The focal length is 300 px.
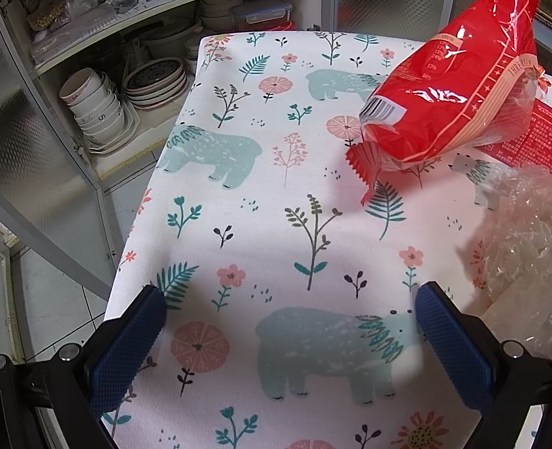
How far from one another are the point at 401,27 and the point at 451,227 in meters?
0.647

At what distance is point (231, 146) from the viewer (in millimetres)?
161

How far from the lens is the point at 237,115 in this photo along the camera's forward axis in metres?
0.175

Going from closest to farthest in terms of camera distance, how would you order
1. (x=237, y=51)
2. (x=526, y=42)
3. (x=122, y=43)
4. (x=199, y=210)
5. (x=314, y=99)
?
1. (x=526, y=42)
2. (x=199, y=210)
3. (x=314, y=99)
4. (x=237, y=51)
5. (x=122, y=43)

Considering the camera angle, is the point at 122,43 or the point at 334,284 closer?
the point at 334,284

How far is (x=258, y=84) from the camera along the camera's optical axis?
192 millimetres

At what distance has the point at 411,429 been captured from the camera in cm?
8.7

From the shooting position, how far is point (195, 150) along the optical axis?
0.521ft

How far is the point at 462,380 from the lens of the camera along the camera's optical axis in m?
0.066

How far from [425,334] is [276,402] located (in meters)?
0.061

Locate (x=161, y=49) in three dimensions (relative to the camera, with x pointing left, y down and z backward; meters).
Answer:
(0.408, -0.595, -0.868)

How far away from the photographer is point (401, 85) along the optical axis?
94 millimetres

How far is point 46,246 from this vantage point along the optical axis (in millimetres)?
321

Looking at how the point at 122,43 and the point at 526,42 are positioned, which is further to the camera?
the point at 122,43

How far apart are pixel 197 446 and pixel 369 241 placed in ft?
0.369

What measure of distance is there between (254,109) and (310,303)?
122 millimetres

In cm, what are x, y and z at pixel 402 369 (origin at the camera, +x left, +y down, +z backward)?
(-4.8, 5.7, -10.1)

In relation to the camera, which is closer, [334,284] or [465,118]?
[465,118]

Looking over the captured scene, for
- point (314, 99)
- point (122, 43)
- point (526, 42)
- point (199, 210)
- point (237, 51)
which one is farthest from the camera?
point (122, 43)

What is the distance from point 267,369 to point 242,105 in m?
0.150

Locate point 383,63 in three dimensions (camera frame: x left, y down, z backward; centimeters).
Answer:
(-8.2, -12.3, -19.8)

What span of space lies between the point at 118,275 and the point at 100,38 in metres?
0.655

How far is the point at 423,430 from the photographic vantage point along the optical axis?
0.282 ft
